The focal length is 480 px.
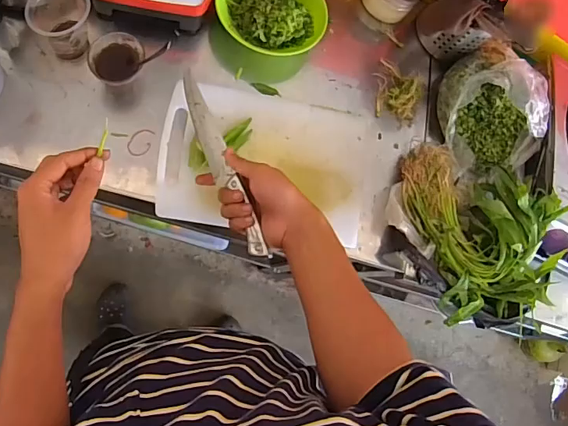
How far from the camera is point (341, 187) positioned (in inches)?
28.40

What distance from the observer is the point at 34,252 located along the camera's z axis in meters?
0.374

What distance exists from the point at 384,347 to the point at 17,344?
35.1 centimetres

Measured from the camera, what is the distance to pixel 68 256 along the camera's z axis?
391 millimetres

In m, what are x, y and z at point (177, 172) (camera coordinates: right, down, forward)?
(-0.149, -0.058, 0.663)

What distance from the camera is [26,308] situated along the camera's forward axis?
0.366 metres

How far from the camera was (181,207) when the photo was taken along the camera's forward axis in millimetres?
658

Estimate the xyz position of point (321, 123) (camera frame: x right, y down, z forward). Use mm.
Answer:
(60, -134, 722)

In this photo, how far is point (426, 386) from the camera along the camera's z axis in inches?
15.19

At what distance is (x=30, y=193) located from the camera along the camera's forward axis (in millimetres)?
388

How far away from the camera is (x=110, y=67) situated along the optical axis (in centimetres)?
61.0

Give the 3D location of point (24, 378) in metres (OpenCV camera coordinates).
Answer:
(-0.216, 0.145, 0.349)

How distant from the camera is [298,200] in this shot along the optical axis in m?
0.550

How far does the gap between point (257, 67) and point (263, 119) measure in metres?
0.139
